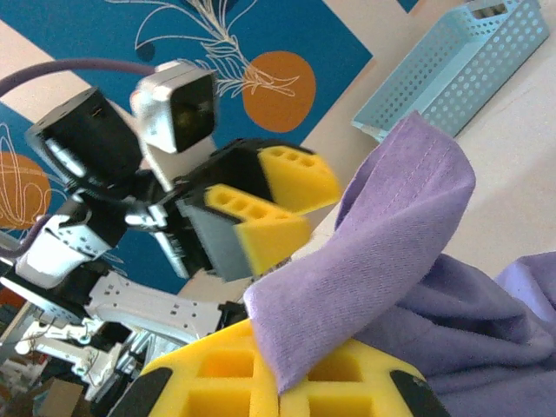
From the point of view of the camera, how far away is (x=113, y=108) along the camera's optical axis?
0.251 meters

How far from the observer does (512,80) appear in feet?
1.754

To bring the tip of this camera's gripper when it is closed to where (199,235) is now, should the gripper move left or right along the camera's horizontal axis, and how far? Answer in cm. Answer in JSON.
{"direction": "left", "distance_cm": 4.7}

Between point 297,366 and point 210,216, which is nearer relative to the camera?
point 297,366

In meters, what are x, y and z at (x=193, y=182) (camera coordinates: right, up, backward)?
(-0.053, 0.017, -0.216)

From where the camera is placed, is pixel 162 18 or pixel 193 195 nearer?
pixel 193 195

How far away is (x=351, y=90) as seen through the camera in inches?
28.86

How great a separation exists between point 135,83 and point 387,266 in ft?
2.235

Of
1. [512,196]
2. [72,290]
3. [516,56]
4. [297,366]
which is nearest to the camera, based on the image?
[297,366]

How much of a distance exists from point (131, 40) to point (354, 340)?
70.2 centimetres

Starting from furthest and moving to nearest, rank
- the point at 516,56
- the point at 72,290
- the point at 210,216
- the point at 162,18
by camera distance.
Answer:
the point at 162,18 > the point at 516,56 > the point at 72,290 > the point at 210,216

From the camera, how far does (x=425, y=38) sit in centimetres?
67.7

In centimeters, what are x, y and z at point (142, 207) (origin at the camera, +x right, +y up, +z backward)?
(-10.3, 0.1, -26.3)

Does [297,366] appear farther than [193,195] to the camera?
No

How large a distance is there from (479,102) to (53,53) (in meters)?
0.735

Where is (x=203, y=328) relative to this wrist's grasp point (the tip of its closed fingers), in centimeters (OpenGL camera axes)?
(-10.2, -13.2, -37.6)

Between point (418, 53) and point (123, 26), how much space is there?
56.9 cm

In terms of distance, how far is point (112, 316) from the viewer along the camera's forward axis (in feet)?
1.600

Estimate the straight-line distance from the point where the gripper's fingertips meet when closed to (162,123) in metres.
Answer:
0.144

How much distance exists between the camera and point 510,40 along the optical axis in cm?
51.4

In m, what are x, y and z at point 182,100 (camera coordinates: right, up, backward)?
(-0.053, 0.061, -0.192)

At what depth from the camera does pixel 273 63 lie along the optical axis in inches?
26.94

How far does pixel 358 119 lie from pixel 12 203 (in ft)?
2.353

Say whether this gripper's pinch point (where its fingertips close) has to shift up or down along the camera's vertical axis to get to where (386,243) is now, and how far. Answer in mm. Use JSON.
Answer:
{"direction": "up", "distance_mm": 24}

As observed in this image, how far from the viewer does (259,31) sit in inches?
26.01

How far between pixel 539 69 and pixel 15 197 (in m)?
0.939

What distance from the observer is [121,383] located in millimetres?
1278
